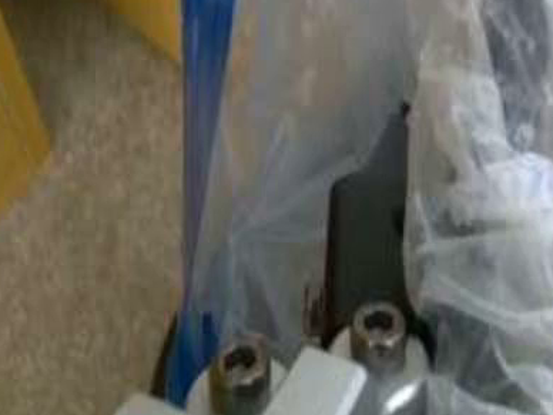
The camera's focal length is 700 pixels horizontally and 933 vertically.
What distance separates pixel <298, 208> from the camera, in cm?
Roughly 15.1 cm.
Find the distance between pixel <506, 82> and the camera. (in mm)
Roughly 89 mm.
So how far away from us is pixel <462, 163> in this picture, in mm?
Roughly 88 mm.
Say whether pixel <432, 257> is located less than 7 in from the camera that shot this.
Yes.
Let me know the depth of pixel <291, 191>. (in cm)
Roughly 15.1 cm.
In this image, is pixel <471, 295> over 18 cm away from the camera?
No.
